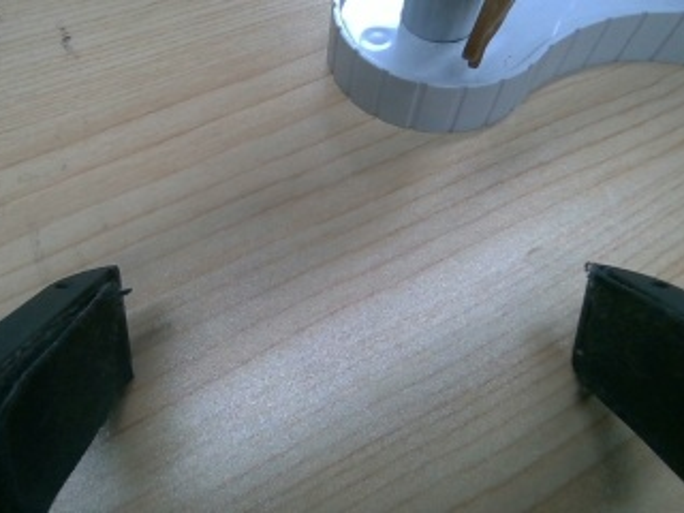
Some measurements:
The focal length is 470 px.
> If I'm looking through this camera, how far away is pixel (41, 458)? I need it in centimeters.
6cm
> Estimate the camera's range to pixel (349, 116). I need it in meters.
0.13m
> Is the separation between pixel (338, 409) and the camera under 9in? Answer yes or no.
yes
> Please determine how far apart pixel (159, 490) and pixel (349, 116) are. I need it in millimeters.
98mm
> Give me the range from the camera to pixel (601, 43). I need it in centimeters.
13cm
